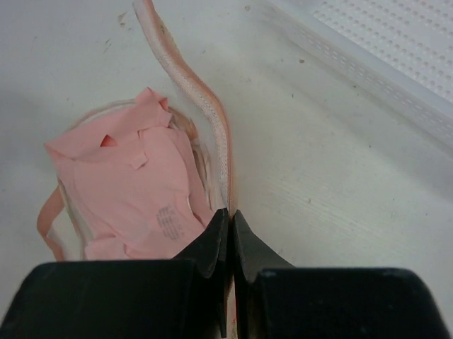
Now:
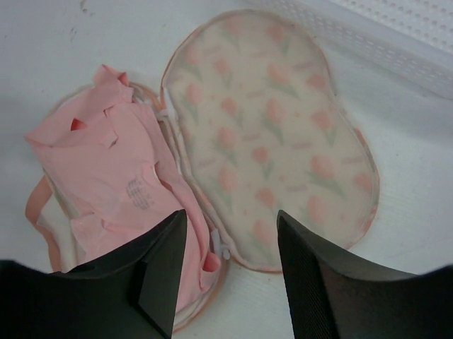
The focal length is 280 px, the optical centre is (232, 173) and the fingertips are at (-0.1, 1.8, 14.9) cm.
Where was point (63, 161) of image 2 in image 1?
[86, 177]
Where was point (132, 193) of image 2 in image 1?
[162, 221]
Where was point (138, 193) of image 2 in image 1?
[170, 222]
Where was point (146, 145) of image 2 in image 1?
[180, 174]
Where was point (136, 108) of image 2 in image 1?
[173, 134]
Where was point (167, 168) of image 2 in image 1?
[199, 201]
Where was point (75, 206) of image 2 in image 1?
[90, 225]
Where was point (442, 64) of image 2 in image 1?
out of view
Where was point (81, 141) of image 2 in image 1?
[107, 158]
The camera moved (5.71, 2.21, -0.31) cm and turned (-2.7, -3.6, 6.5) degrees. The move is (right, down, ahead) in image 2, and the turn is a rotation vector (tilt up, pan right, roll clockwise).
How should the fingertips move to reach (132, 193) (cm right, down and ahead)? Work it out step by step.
In image 1: (162, 221)
Lens distortion: small
With the camera's turn undone = (162, 221) rotated by (2.7, 3.6, -6.5) degrees = (186, 213)
Parallax in x = 186 - 132 = 54 px
Pixels from centre = 186 - 232 = -46 px
Depth = (focal length * move right - pixels from centre * move ahead) / parallax = (280 * 5.71 - (-46) * (-0.31)) / 54 = (1598.8 - 14.26) / 54 = 1584.54 / 54 = 29.3 cm
Right of the camera = (x - centre x) * depth / focal length = (132 - 232) * 29.3 / 280 = -10.5 cm
Down from the camera = (y - centre y) * depth / focal length = (193 - 173) * 29.3 / 280 = 2.1 cm
Offset = (right, down, depth) - fingertips = (-10.5, 2.1, 29.3) - (-0.1, 1.8, 14.9) = (-10.4, 0.3, 14.4) cm
Would closing now pinch that exact spot? no
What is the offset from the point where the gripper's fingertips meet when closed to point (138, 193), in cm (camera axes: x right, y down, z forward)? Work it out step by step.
In image 1: (170, 222)
Lens distortion: small
With the camera's turn undone = (170, 222) rotated by (2.7, 3.6, -6.5) degrees = (194, 214)
Parallax in x = 194 - 138 = 56 px
Pixels from centre = 194 - 232 = -38 px
Depth = (focal length * move right - pixels from centre * move ahead) / parallax = (280 * 5.71 - (-38) * (-0.31)) / 56 = (1598.8 - 11.78) / 56 = 1587.02 / 56 = 28.3 cm
Right of the camera = (x - centre x) * depth / focal length = (138 - 232) * 28.3 / 280 = -9.5 cm
Down from the camera = (y - centre y) * depth / focal length = (193 - 173) * 28.3 / 280 = 2.0 cm
Offset = (right, down, depth) - fingertips = (-9.5, 2.0, 28.3) - (-0.1, 1.8, 14.9) = (-9.4, 0.2, 13.4) cm
Would closing now pinch that exact spot? no
